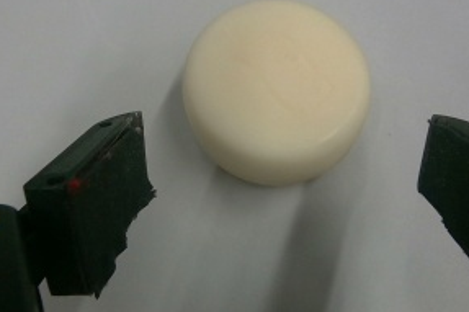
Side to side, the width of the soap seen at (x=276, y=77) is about 6 cm.
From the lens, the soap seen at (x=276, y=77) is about 12 cm away.
